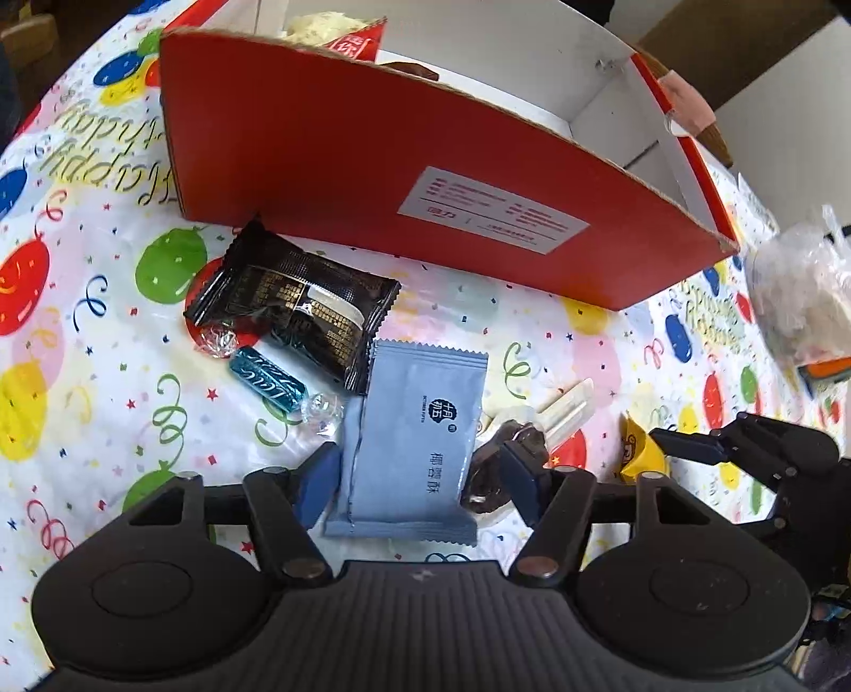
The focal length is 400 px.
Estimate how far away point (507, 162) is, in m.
0.129
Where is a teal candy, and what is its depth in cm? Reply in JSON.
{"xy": [266, 378], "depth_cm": 15.7}
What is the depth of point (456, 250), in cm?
19.6
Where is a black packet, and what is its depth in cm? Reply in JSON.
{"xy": [298, 309], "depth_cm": 15.3}
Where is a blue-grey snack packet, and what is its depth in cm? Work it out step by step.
Position in the image: (420, 425)
Endpoints: (399, 539), (412, 343)
Size in the image = √((412 − 399)² + (539 − 343)²) = 196 px
Actual size ≈ 7.8 cm
Depth = focal length × actual size / size in the image = 400 × 7.8 / 196 = 15.9 cm
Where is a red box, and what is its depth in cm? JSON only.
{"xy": [372, 159], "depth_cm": 13.2}
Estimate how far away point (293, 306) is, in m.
0.153
